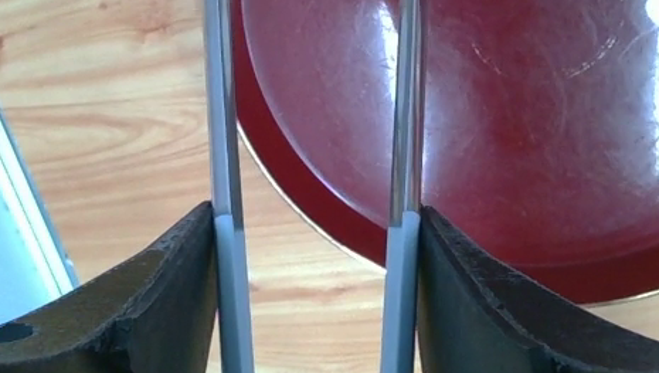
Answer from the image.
What is the direct line distance between pixel column 175, row 298 and pixel column 230, row 229 in cm?
=> 3.9 cm
In terms of depth, which comes first from the camera: pixel column 230, row 229 or pixel column 328, row 148?
=> Pixel column 230, row 229
Camera-to-pixel column 175, row 298 range in cm?
=> 9.9 cm
Can you tell me whether pixel column 268, row 338 or pixel column 286, row 19 is closer to the camera?
=> Pixel column 286, row 19
Any idea how far pixel column 268, row 338 is from pixel column 328, row 148 in cm?
=> 14.4 cm
